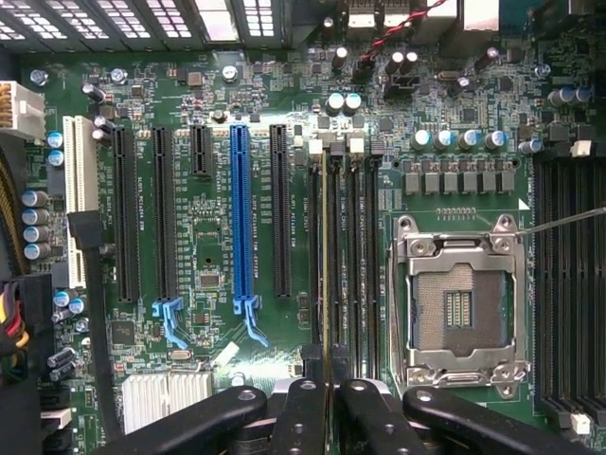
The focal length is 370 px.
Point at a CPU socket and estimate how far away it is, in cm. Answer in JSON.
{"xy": [464, 277], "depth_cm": 20.2}
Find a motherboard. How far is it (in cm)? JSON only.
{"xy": [308, 194], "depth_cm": 20.1}
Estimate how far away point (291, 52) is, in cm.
20.0
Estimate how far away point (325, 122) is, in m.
0.201
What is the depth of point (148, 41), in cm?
18.8
